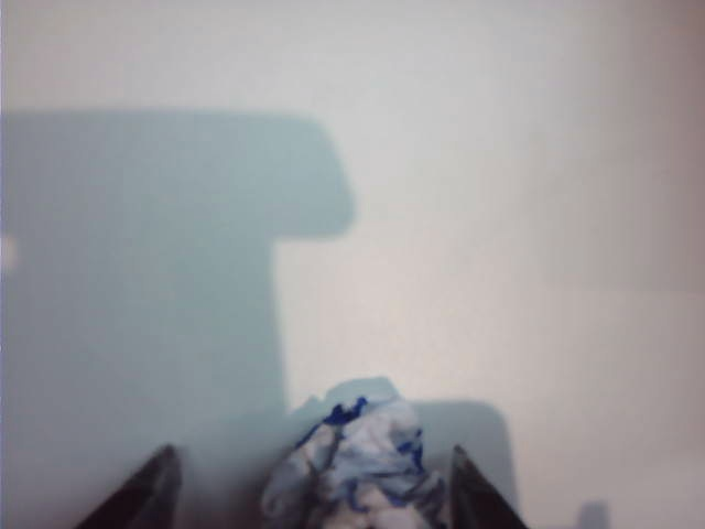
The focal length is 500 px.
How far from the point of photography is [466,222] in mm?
117

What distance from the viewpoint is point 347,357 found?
114 millimetres

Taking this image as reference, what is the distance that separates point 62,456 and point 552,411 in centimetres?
10.9

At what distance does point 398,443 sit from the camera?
10.0 cm

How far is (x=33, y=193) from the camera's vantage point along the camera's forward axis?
0.11 m

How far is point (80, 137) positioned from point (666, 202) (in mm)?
137

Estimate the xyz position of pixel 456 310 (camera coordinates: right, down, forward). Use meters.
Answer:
(0.022, 0.010, 0.116)

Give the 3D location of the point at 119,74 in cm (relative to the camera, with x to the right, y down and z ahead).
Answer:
(-5.4, -4.3, 11.3)

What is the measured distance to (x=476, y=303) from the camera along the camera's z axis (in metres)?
0.12

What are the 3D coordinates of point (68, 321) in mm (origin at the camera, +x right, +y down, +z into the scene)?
(-64, 12, 109)

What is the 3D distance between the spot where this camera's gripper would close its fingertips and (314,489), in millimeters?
5

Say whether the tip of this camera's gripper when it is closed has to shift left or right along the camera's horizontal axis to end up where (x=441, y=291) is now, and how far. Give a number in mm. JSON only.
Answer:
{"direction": "right", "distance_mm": 28}

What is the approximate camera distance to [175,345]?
0.11 meters

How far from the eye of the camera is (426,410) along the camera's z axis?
4.51 inches

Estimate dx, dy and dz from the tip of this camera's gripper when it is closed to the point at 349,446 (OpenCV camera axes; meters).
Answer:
(0.007, -0.003, 0.001)

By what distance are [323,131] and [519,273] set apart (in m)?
0.06

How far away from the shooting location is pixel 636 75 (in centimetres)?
12.2

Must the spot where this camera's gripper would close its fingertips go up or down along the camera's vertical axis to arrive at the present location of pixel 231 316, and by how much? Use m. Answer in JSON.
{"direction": "up", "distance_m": 0.026}

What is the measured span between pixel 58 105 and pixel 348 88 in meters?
0.06

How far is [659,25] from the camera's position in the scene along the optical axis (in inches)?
4.85

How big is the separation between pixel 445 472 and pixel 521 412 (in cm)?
2.2

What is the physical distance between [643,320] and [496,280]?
37mm
